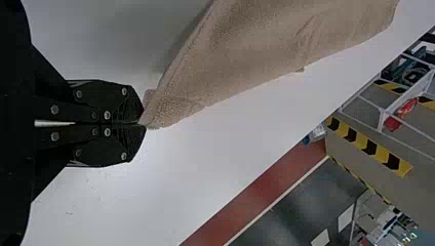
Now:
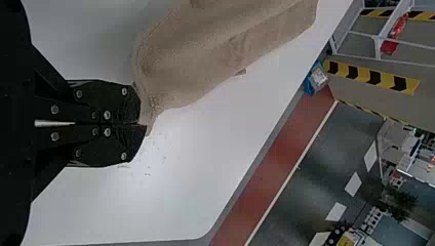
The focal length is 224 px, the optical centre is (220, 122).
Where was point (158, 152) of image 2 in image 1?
[93, 192]
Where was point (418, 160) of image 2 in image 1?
[389, 235]
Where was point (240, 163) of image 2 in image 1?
[197, 216]
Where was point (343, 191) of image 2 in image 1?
[309, 244]
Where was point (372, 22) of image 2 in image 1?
[384, 94]
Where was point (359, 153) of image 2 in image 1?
[335, 211]
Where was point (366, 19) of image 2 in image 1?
[378, 90]
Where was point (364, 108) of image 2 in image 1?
[353, 172]
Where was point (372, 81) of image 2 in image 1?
[368, 150]
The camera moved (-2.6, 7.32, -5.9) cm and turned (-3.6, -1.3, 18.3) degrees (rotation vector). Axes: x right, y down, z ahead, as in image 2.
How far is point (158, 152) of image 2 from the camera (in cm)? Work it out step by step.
Match in image 1: (93, 192)
Lens distortion: small
Corrected for the turn = (93, 192) rotated by (3.6, 1.3, -18.3) degrees = (127, 210)
Parallax in y = 210 - 152 = 58 px
Pixels from centre = 210 - 122 = 88 px
Depth = (focal length * move down - pixels from centre * move ahead) / parallax = (224 * 7.32 - 88 * (-5.9)) / 58 = (1639.68 - (-519.2)) / 58 = 2158.88 / 58 = 37.2 cm
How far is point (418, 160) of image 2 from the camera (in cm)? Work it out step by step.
Match in image 1: (389, 235)
Lens distortion: small
Corrected for the turn = (389, 235) rotated by (3.6, 1.3, -18.3) degrees = (418, 161)
Parallax in y = 161 - 160 = 1 px, too small to triangulate
Depth ≈ 978.7 cm
